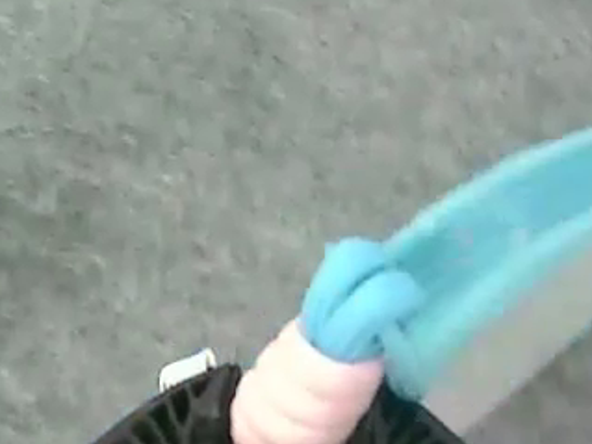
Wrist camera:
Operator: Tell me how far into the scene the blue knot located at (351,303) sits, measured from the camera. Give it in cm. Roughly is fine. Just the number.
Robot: 11
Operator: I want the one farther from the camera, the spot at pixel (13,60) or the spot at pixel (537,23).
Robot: spot at pixel (537,23)
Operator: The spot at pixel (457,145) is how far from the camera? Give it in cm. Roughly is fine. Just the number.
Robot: 36
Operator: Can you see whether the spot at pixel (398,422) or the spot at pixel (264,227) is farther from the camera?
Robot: spot at pixel (264,227)
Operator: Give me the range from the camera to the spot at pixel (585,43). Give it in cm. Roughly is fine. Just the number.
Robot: 39
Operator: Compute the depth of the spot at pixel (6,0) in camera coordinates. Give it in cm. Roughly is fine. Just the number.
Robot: 34
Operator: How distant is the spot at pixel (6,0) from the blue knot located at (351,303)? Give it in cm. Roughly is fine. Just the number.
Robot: 28
